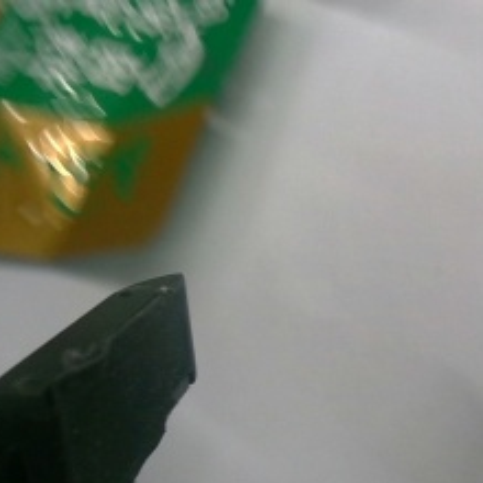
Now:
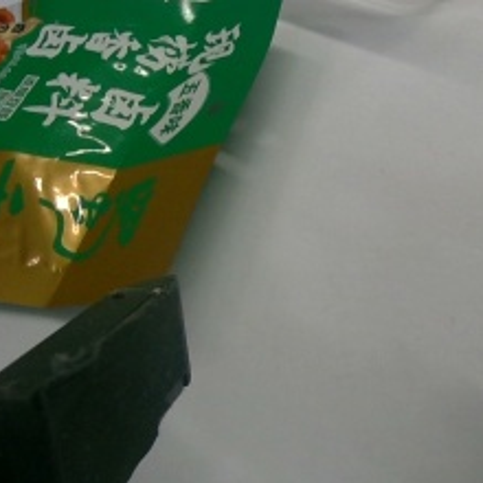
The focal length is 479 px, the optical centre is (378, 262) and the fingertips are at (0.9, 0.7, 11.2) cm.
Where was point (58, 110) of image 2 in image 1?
[56, 76]
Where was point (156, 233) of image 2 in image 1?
[154, 192]
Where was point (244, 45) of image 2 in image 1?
[238, 12]
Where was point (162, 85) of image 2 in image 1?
[159, 51]
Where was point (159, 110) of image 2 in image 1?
[156, 76]
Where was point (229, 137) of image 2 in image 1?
[223, 100]
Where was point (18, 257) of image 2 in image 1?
[20, 215]
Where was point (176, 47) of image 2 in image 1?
[170, 13]
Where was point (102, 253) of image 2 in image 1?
[100, 212]
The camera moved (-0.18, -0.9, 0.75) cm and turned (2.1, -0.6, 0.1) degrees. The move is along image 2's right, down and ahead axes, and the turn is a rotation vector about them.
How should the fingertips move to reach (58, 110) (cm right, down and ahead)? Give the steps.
Same point in image 1: (56, 76)
Lens distortion: small, but there's too little parallax to triangulate reliably
Depth by eye ≈ 19.2 cm
Right of the camera ≈ -13.0 cm
Down from the camera ≈ -6.2 cm
Offset = (right, down, depth) - fingertips = (-13.0, -6.2, 19.2) - (0.9, 0.7, 11.2) = (-13.9, -6.9, 8.0) cm
Between the fingers? no
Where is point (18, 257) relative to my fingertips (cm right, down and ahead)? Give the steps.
Same point in image 1: (20, 215)
Lens distortion: small, but there's too little parallax to triangulate reliably
Depth by eye ≈ 16.4 cm
Right of the camera ≈ -12.5 cm
Down from the camera ≈ -0.2 cm
Offset = (right, down, depth) - fingertips = (-12.5, -0.2, 16.4) - (0.9, 0.7, 11.2) = (-13.4, -0.9, 5.2) cm
Between the fingers? no
